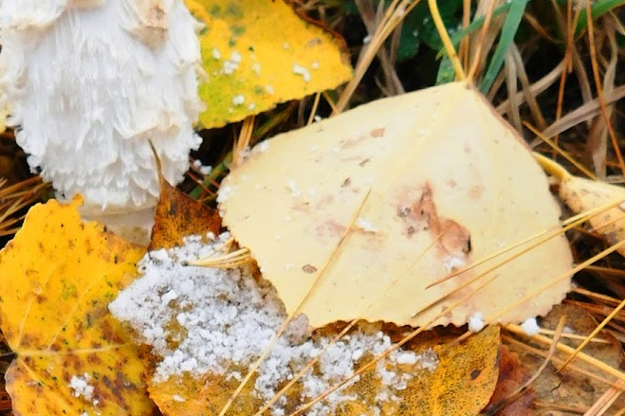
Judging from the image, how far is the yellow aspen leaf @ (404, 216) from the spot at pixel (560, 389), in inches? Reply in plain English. Around 1.6 inches, point to point.
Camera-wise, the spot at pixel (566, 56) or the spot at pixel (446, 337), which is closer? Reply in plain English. Going with the spot at pixel (446, 337).
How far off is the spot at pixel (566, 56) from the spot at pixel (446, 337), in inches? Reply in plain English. It's about 2.8 inches.
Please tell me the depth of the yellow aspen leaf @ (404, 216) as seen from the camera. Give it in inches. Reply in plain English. Depth: 9.6 inches.
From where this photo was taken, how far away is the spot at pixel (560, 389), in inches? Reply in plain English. Its depth is about 9.7 inches.
